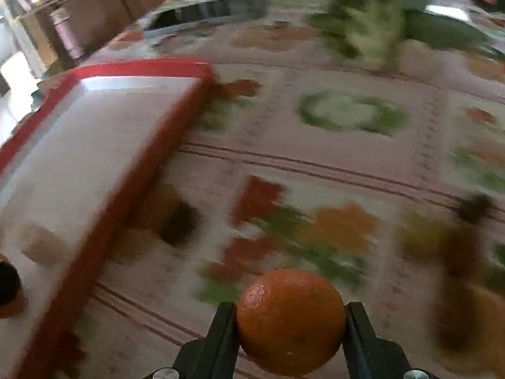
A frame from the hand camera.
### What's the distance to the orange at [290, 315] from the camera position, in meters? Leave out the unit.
0.101

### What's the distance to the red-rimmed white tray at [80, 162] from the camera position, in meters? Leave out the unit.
0.259

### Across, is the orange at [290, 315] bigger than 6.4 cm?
No

